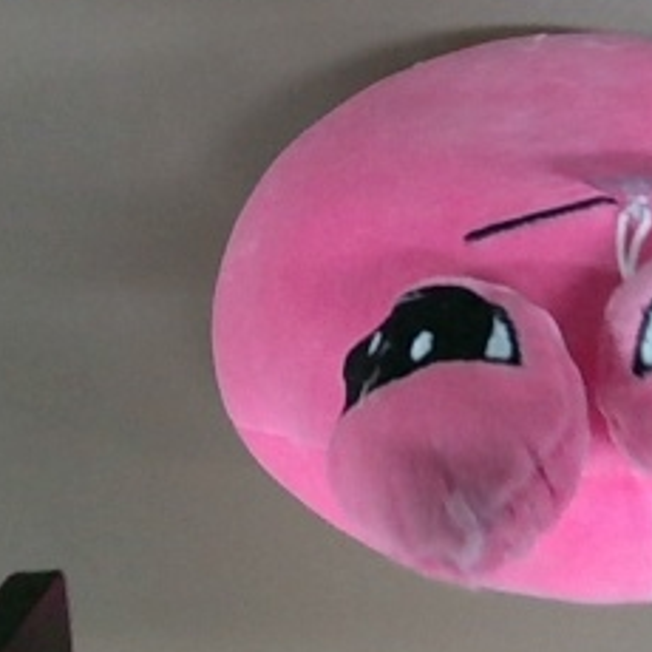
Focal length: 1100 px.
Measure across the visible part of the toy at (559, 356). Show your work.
Physical size ~ 14.1 cm
Edges: (531, 39), (582, 600)
Apparent size = sqrt((582 - 531)**2 + (600 - 39)**2) = 563 px
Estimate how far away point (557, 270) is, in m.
0.226
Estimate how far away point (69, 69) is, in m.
0.355
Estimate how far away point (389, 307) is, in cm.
23.4
